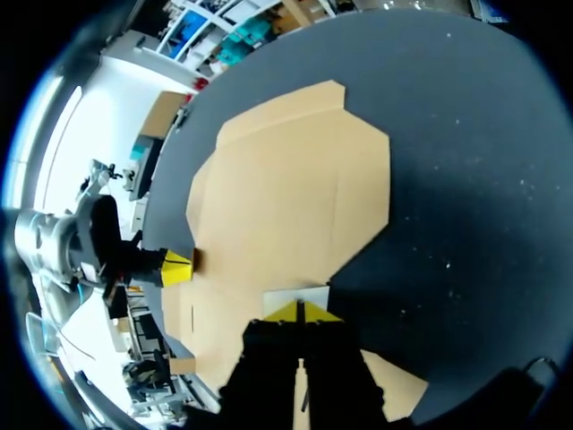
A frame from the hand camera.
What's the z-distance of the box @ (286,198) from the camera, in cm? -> approximately 15.0 cm
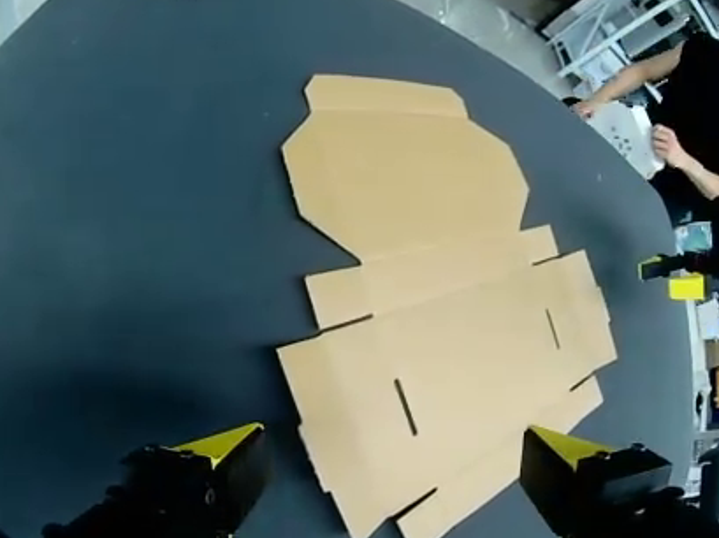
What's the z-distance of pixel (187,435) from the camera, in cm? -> approximately 18.6 cm
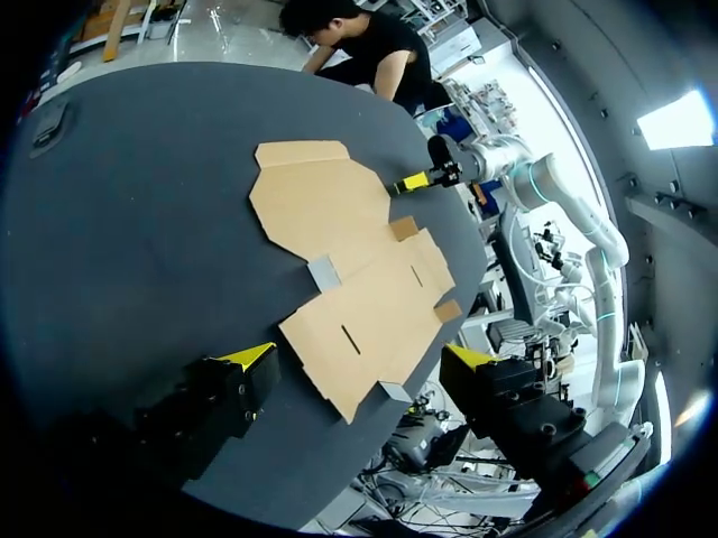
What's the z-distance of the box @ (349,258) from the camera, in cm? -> approximately 32.2 cm
